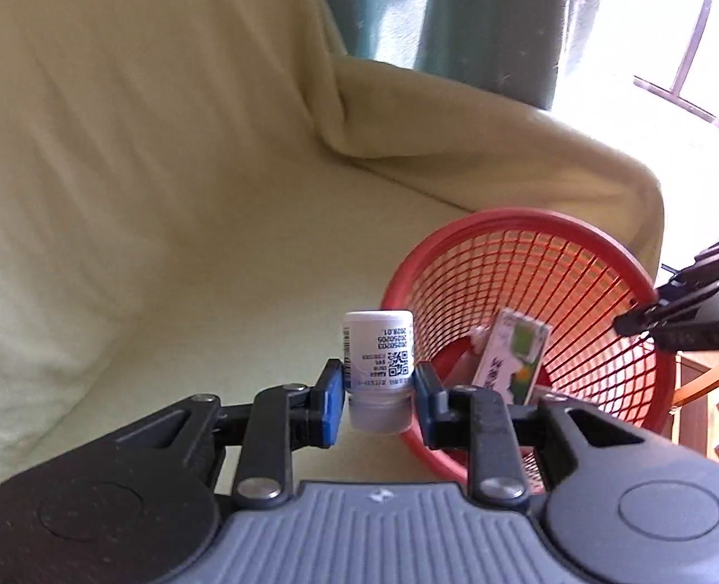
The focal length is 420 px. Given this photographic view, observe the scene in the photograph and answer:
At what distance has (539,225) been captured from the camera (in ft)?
1.045

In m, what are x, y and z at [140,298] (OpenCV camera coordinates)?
(-0.232, 0.008, 0.397)

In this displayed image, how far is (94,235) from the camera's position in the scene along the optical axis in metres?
0.321

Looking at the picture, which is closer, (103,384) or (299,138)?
(103,384)

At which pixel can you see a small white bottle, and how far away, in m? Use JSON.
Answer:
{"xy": [377, 361], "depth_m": 0.136}

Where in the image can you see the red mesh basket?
(604,244)

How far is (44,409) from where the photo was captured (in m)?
0.307

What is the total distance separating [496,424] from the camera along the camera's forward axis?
83 mm

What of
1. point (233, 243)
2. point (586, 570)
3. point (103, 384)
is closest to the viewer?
point (586, 570)

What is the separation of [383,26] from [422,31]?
0.068m

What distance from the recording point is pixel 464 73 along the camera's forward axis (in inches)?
22.80

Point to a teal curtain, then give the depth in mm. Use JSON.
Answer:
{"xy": [448, 0], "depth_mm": 517}

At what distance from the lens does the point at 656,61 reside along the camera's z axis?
1.466m

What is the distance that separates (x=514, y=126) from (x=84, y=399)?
614 millimetres

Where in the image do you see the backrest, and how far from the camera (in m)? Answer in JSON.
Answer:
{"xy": [114, 111], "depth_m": 0.303}

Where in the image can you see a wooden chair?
[718, 375]

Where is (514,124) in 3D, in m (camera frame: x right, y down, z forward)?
(0.199, -0.218, 0.482)

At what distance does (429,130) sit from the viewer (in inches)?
21.29

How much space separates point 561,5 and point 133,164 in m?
0.582

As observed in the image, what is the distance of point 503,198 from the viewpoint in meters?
0.543

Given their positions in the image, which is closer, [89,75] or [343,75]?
[89,75]

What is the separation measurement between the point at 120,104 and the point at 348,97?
14.04 inches
